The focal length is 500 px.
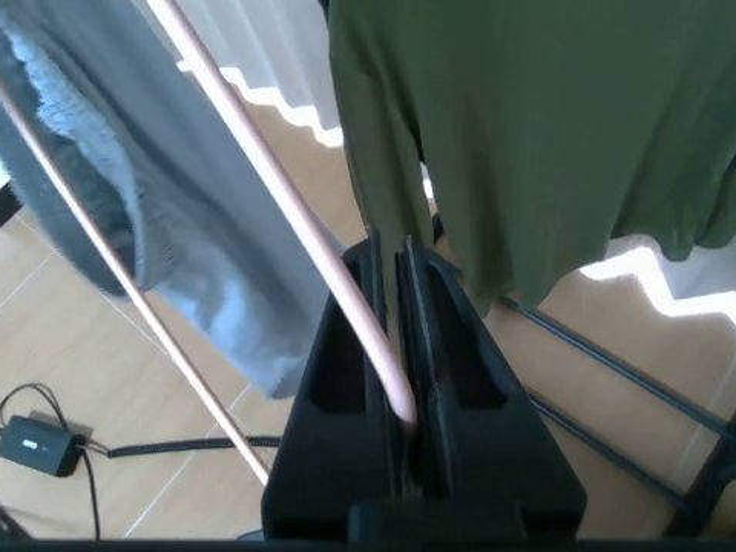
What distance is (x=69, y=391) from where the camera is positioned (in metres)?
1.279

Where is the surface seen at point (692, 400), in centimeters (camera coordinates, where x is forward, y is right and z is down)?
(95.3, 61.3, 23.7)

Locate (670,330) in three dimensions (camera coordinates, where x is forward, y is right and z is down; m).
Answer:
(1.000, 0.600, 0.108)

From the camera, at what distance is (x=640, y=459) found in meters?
0.937

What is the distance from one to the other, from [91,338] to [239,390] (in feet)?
1.614

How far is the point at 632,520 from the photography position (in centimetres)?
90.6

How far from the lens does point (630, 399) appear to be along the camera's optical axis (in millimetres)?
974

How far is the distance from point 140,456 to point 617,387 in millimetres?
1066

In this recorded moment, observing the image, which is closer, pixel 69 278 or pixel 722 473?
pixel 722 473

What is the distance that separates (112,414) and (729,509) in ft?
4.318

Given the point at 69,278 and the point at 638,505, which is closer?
the point at 638,505

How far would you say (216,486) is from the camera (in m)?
1.105

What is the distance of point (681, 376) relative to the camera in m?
0.970

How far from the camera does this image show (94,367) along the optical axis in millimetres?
1292

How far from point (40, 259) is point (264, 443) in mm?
949

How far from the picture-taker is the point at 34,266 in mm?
1469

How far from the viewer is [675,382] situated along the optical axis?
0.969 m

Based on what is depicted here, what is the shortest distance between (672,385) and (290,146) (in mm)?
1031

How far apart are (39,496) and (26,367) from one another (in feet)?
1.157

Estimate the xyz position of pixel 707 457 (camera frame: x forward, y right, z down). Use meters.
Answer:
(0.917, 0.619, 0.331)

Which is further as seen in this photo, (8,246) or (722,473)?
(8,246)
